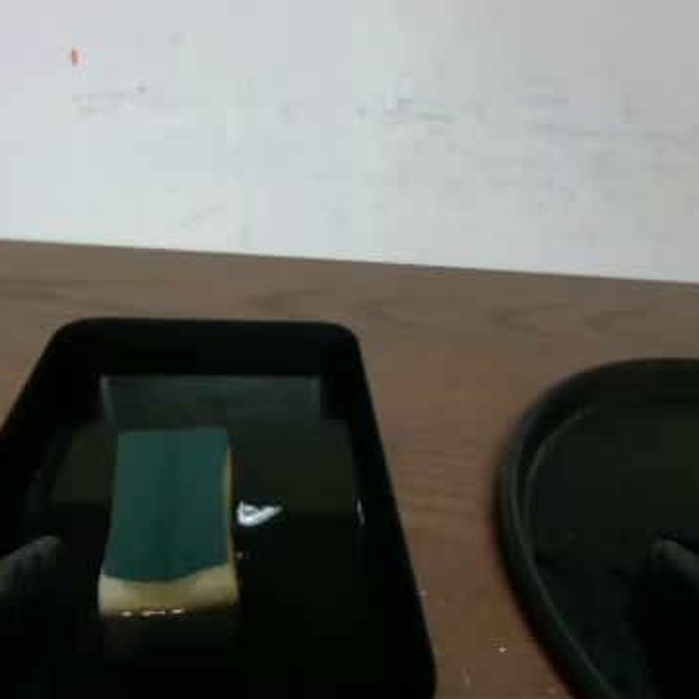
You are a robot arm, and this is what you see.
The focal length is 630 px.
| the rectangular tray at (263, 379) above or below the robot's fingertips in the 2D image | above |
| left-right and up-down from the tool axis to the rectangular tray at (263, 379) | left: 2.5 inches, then down: 5.3 inches |
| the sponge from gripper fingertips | 7.8 inches |
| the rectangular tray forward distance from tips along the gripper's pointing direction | 12.1 inches |
